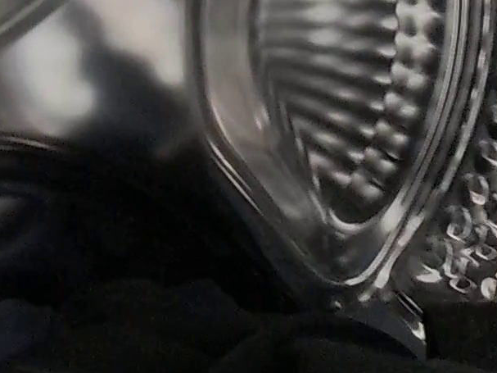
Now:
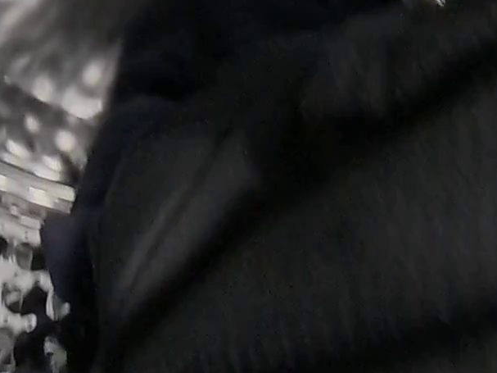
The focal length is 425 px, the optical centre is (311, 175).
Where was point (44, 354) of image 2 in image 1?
out of view
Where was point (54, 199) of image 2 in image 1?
out of view
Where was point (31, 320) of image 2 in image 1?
out of view
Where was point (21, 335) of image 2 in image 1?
out of view
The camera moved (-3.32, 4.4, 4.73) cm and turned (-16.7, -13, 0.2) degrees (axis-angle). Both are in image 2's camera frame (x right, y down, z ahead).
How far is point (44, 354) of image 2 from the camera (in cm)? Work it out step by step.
Same point in image 1: out of view, so can't triangulate
Depth ≈ 18.2 cm
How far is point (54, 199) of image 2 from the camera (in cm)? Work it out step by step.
Same point in image 1: out of view, so can't triangulate
Depth ≈ 22.8 cm
